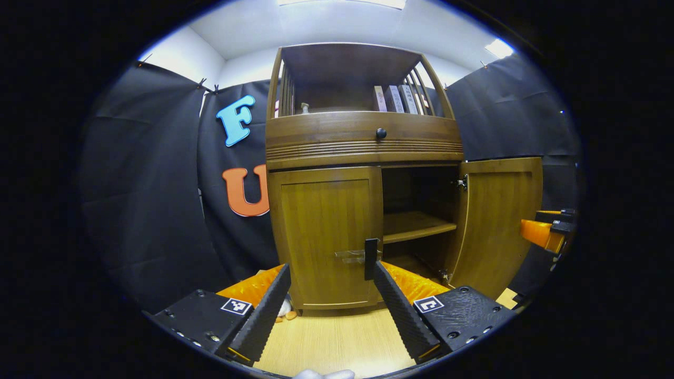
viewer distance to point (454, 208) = 16.2 in
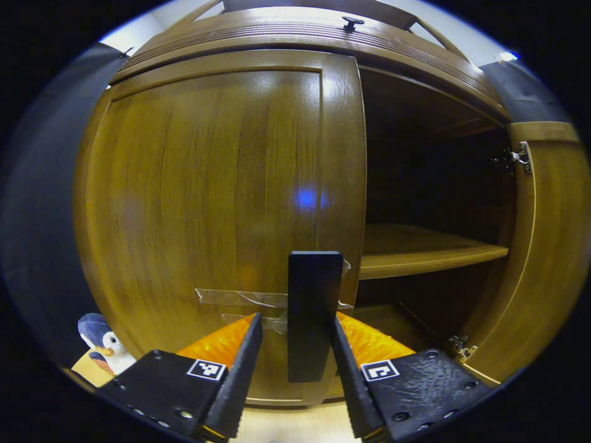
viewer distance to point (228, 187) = 4.7 in
